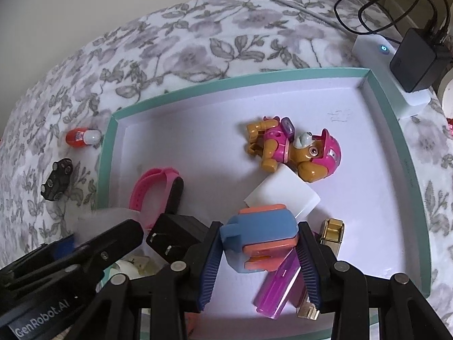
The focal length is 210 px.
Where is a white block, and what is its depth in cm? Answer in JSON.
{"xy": [284, 186], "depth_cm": 14.9}
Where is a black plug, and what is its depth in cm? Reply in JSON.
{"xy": [419, 60], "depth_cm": 13.0}
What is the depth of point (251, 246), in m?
0.09
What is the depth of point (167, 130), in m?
0.20
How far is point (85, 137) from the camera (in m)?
0.20
